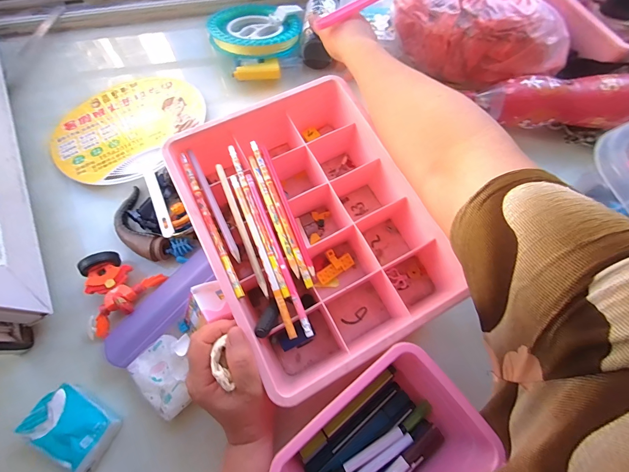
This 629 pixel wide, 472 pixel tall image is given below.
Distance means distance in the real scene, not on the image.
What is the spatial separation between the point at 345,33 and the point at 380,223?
0.251 metres

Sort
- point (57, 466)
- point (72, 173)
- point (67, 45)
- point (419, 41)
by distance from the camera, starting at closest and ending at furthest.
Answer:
point (57, 466) → point (72, 173) → point (419, 41) → point (67, 45)

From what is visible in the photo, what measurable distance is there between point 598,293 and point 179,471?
384 mm

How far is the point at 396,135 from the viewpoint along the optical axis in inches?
12.19

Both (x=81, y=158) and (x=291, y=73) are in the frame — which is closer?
(x=81, y=158)

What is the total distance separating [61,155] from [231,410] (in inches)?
17.40

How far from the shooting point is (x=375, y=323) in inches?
14.34

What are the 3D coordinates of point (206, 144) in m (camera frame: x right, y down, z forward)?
(-0.129, -0.110, 0.359)

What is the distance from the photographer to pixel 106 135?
45.7 centimetres

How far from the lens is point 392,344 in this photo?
0.281m

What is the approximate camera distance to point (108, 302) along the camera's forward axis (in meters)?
0.348

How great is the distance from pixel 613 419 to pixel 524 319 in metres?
0.061

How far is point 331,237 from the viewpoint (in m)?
0.377

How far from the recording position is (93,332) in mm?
348

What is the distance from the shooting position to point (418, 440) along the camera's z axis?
31.0 cm

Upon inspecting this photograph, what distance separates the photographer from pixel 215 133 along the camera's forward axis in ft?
1.190

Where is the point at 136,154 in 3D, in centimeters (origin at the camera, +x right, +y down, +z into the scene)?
(-26.0, -11.9, 43.8)

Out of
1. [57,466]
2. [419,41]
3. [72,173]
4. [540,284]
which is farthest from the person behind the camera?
[419,41]

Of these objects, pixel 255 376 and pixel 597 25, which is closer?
pixel 255 376

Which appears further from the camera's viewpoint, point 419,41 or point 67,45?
point 67,45

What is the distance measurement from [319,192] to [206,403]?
0.267 metres

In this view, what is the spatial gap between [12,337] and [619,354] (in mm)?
524

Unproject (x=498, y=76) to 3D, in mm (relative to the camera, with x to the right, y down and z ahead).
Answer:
(283, -246, 463)
